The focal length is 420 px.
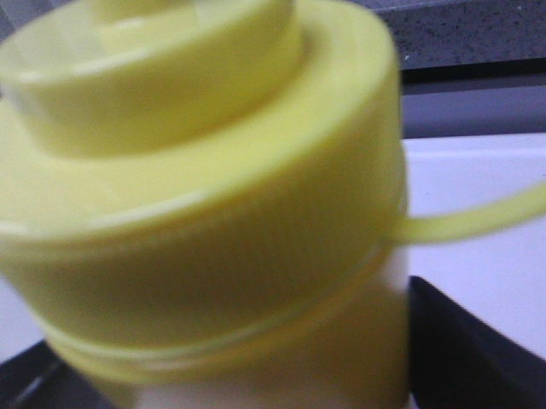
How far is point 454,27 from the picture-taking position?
0.247m

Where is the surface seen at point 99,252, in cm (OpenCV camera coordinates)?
(-2.0, 0.7, 5.1)

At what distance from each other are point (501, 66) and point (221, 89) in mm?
275

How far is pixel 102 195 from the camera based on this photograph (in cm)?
5.5

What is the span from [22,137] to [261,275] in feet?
0.219

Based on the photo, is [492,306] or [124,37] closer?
[124,37]

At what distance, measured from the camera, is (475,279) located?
21.5 centimetres

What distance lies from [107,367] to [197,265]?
32 mm

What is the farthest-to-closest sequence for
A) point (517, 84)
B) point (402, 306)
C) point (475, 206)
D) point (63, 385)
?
point (517, 84)
point (475, 206)
point (402, 306)
point (63, 385)

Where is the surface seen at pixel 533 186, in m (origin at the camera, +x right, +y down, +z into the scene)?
(0.156, -0.005, 0.251)

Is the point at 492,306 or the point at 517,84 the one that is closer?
the point at 492,306

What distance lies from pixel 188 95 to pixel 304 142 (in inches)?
0.71

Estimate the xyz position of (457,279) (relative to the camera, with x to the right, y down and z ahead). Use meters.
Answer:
(0.096, 0.043, 0.216)

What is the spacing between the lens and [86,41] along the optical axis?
0.202ft

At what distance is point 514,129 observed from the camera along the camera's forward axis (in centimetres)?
29.9

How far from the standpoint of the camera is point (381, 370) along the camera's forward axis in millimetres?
77

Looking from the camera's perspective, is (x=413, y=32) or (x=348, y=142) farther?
(x=413, y=32)

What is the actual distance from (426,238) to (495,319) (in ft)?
0.188

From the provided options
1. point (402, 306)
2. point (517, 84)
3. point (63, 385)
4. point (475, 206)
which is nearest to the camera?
point (63, 385)

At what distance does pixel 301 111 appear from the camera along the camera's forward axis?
64 mm

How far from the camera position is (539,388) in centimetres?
6.6

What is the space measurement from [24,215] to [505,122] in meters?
0.317

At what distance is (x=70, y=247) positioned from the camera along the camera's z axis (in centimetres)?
5.1
